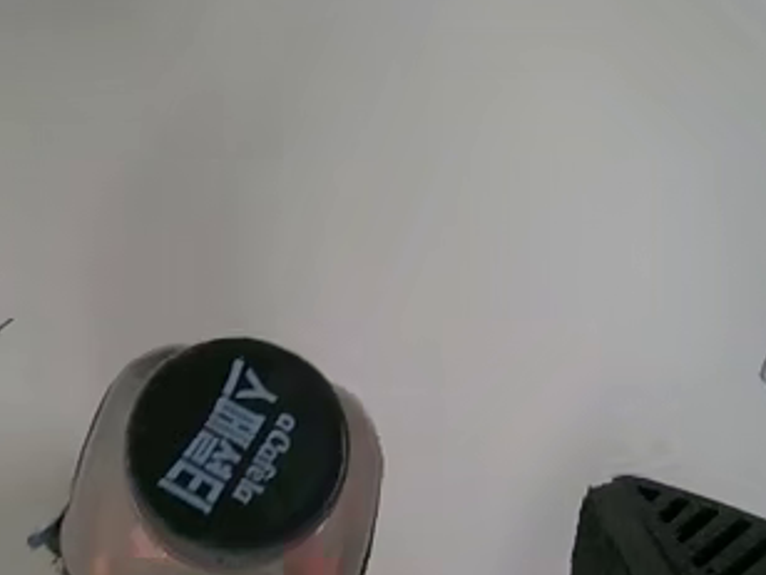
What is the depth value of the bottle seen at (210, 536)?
Around 15.8 cm.
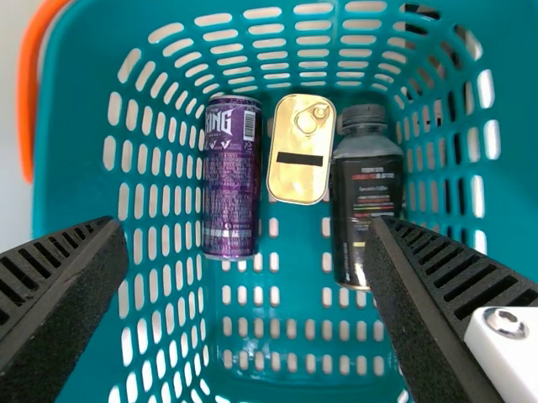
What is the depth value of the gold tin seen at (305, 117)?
Around 29.2 cm.
